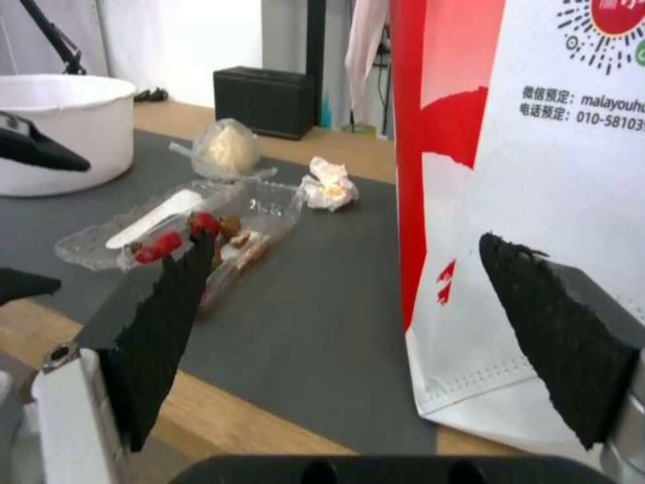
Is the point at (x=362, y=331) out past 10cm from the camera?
yes

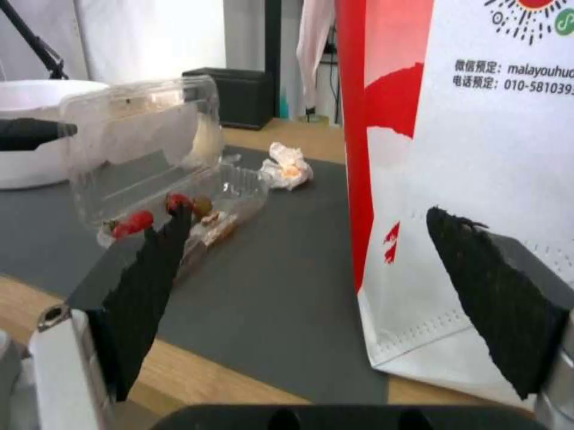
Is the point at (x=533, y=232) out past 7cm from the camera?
yes

